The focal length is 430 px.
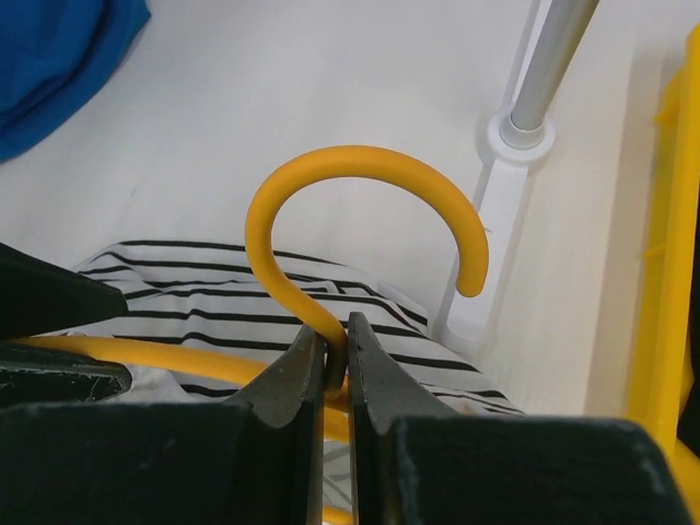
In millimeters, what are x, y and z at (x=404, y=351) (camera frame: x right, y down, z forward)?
(36, 57, 285)

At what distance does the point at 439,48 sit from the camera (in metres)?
0.409

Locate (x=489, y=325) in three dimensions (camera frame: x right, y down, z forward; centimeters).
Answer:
(10.9, 4.6, 33.5)

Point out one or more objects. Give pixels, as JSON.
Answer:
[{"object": "hanger", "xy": [361, 161]}]

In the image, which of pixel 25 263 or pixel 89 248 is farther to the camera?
pixel 89 248

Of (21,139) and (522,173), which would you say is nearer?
(522,173)

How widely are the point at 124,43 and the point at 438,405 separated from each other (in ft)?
1.628

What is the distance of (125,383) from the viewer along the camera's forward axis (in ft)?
0.530

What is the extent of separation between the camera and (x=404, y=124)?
1.279 ft

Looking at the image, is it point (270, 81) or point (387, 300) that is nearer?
point (387, 300)

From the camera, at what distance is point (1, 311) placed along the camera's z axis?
173mm

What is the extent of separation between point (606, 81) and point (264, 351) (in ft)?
1.252

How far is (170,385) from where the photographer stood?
0.937 ft

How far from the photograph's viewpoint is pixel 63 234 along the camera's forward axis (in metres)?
0.384

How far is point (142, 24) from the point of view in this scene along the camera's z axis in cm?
44.3

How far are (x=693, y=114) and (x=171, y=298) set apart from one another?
1.327ft

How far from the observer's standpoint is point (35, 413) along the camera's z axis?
0.112 ft

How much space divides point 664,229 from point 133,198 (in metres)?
0.444
